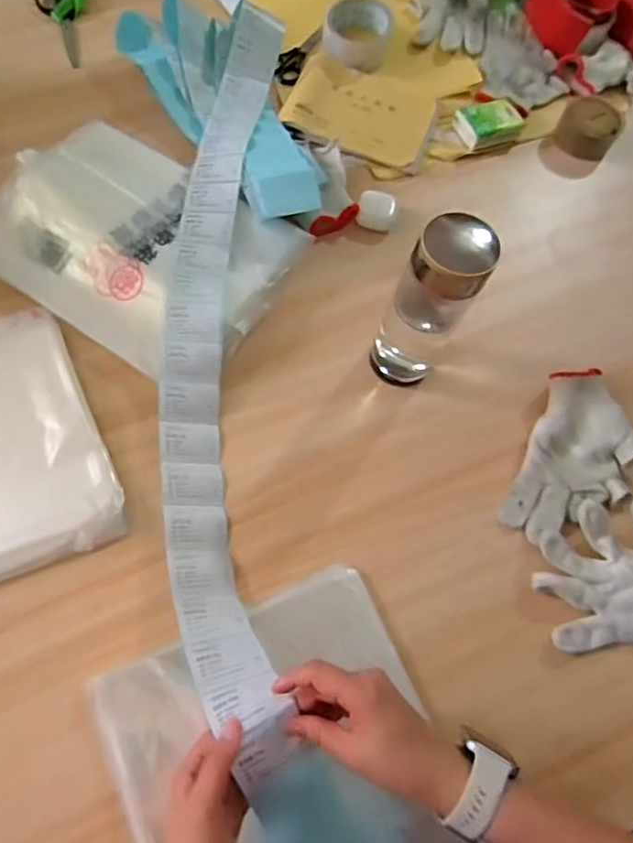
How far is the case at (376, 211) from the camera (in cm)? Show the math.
Endpoints: (377, 190), (377, 232)
True span ≈ 5.0 cm
Span in pixels = 232 − 190 = 42 px
Focal length ≈ 590 px
Depth = focal length × true span / span in pixels = 590 × 5.0 / 42 = 70.2 cm
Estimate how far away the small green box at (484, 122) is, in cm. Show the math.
Endpoints: (455, 132), (523, 115)
True span ≈ 8.9 cm
Span in pixels = √((523 − 455)² + (132 − 115)²) = 70 px
Depth = focal length × true span / span in pixels = 590 × 8.9 / 70 = 75.0 cm
